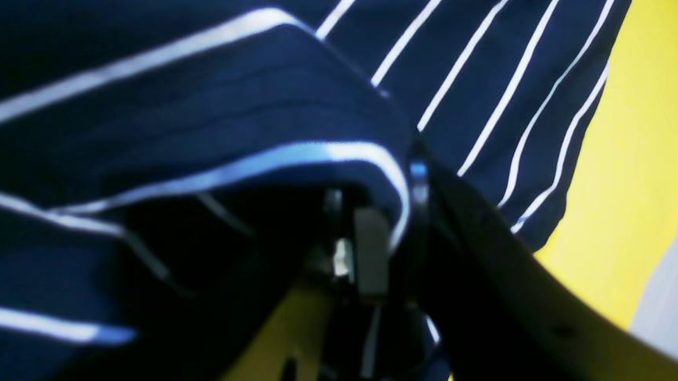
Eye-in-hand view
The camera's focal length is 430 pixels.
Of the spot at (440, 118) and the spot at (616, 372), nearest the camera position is the spot at (616, 372).
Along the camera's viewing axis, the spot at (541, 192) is 20.7cm out.
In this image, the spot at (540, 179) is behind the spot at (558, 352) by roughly 15.5cm.
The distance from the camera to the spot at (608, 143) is 23.1cm.
